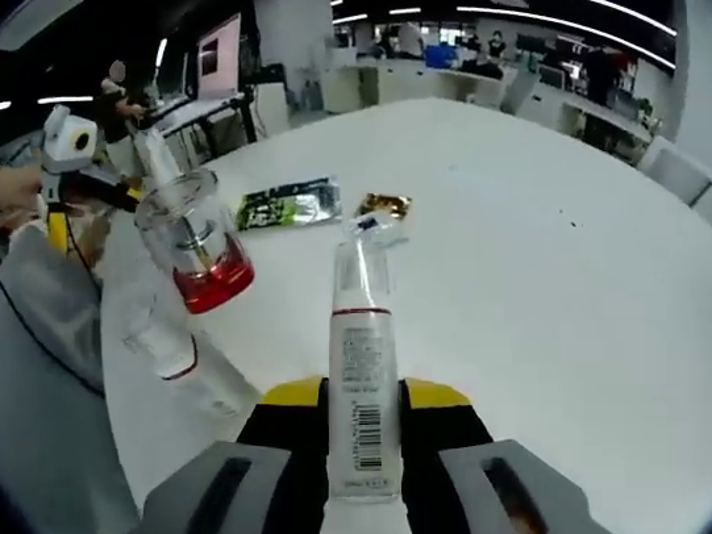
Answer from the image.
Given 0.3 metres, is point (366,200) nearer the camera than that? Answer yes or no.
no
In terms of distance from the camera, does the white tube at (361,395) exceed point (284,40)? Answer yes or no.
no
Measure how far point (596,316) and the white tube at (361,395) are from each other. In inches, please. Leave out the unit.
10.6
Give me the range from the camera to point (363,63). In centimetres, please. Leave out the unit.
279.7
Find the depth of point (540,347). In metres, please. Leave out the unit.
0.198
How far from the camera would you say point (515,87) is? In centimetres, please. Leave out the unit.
147.1
